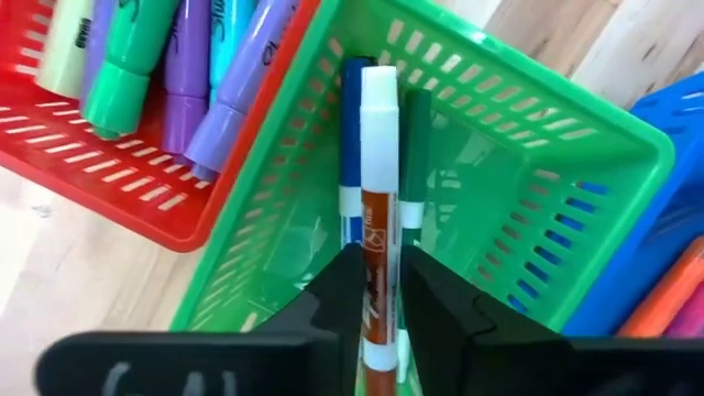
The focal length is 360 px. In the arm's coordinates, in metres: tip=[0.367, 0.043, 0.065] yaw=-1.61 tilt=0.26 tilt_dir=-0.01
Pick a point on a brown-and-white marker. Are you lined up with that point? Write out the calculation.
Brown-and-white marker: at (378, 209)
Where the gripper would land: (387, 263)
Offset right in the picture: about -0.004 m
Offset up in the picture: about 0.018 m
Picture right, in the arm's axes = (cos(yaw), sin(yaw)) = (cos(-1.61), sin(-1.61)) = (-0.039, -0.999)
Picture up, in the arm's axes = (-sin(yaw), cos(yaw)) = (0.999, -0.039)
Move = offset right * picture right + offset up * picture up = -0.004 * (-0.039, -0.999) + 0.018 * (0.999, -0.039) = (0.018, 0.003) m
Goal = tip + move = (0.367, 0.043) + (0.018, 0.003) = (0.385, 0.046) m
Length of the move = sqrt(0.018^2 + 0.003^2) = 0.018 m
Lined up (within 0.02 m)? 0.018 < 0.02, so yes
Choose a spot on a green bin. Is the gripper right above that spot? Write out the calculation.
Green bin: at (572, 143)
Where the gripper would land: (387, 263)
Offset right in the picture: about 0.067 m
Offset up in the picture: about 0.038 m
Picture right, in the arm's axes = (cos(yaw), sin(yaw)) = (cos(-1.61), sin(-1.61)) = (-0.039, -0.999)
Picture up, in the arm's axes = (-sin(yaw), cos(yaw)) = (0.999, -0.039)
Move = offset right * picture right + offset up * picture up = 0.067 * (-0.039, -0.999) + 0.038 * (0.999, -0.039) = (0.035, -0.068) m
Goal = tip + move = (0.367, 0.043) + (0.035, -0.068) = (0.402, -0.025) m
Length of the move = sqrt(0.035^2 + (-0.068)^2) = 0.076 m
Lined up (within 0.02 m)? 0.076 >= 0.02, so no
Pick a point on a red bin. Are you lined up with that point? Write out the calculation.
Red bin: at (66, 143)
Where the gripper would land: (387, 263)
Offset right in the picture: about -0.113 m
Offset up in the picture: about 0.039 m
Picture right, in the arm's axes = (cos(yaw), sin(yaw)) = (cos(-1.61), sin(-1.61)) = (-0.039, -0.999)
Picture up, in the arm's axes = (-sin(yaw), cos(yaw)) = (0.999, -0.039)
Move = offset right * picture right + offset up * picture up = -0.113 * (-0.039, -0.999) + 0.039 * (0.999, -0.039) = (0.043, 0.111) m
Goal = tip + move = (0.367, 0.043) + (0.043, 0.111) = (0.410, 0.154) m
Length of the move = sqrt(0.043^2 + 0.111^2) = 0.119 m
Lined up (within 0.02 m)? 0.119 >= 0.02, so no
